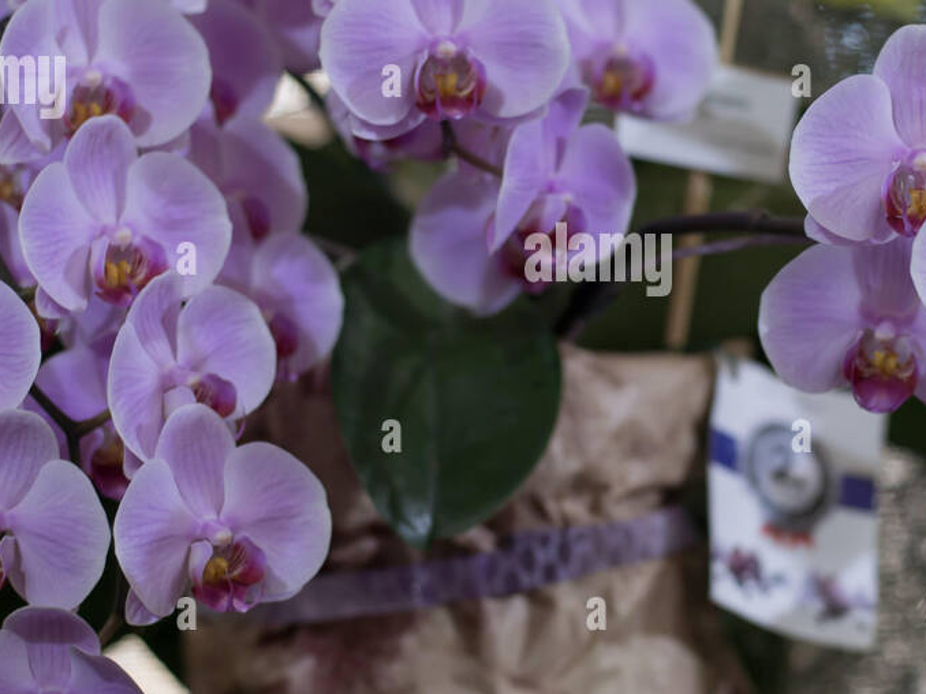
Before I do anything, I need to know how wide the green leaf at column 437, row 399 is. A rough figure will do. Looks like 7 cm.
